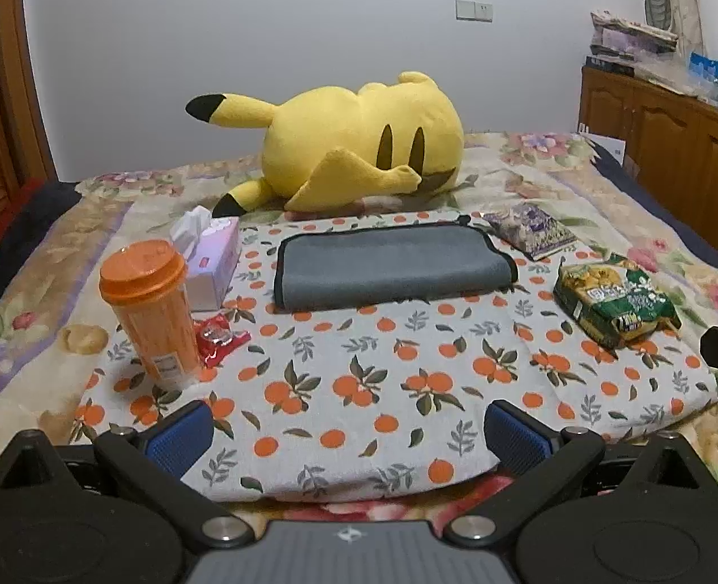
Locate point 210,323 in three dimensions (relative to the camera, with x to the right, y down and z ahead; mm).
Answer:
(-171, 36, 463)

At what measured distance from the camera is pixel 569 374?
392 millimetres

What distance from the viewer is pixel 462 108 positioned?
5.780ft

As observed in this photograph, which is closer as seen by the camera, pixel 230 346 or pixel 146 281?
pixel 146 281

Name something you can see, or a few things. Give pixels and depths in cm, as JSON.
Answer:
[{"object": "purple snack bag", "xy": [529, 229], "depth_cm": 60.4}, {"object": "red wrapper", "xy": [221, 340], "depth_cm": 43.5}, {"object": "black hem", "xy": [279, 275], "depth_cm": 52.4}, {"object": "orange-print cloth", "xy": [359, 385], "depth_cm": 39.5}, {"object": "orange cup", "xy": [153, 306], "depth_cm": 32.4}, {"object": "tissue box", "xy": [212, 266], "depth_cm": 48.0}]

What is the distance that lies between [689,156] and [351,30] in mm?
1423

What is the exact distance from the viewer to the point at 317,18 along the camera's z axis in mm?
1467

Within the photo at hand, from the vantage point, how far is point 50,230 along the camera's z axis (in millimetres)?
682

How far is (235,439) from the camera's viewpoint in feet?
1.115

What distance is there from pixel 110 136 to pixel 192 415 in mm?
1975

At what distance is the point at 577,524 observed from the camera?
5.4cm

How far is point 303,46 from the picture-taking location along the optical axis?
1530 millimetres

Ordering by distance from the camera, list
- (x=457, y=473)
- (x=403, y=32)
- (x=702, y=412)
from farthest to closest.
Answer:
(x=403, y=32) → (x=702, y=412) → (x=457, y=473)

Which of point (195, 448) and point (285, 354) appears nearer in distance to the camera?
point (195, 448)

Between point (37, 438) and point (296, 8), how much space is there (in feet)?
5.963

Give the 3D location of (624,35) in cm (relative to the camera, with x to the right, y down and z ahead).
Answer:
(118.4, -115.3, 133.7)

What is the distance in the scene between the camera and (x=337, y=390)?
15.35 inches

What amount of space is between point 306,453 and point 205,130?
67.23 inches
